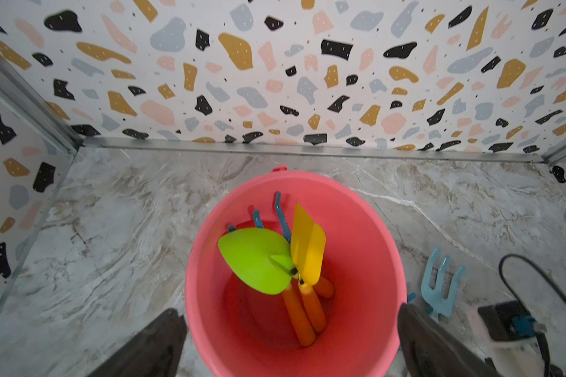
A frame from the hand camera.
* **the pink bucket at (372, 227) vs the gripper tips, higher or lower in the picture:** Higher.
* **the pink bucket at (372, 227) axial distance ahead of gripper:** 0.143 m.
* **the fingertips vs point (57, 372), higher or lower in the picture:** Higher.
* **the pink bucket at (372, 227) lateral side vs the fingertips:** Right.
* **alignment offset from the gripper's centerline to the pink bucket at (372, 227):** Right: 0.092 m, then down: 0.056 m.
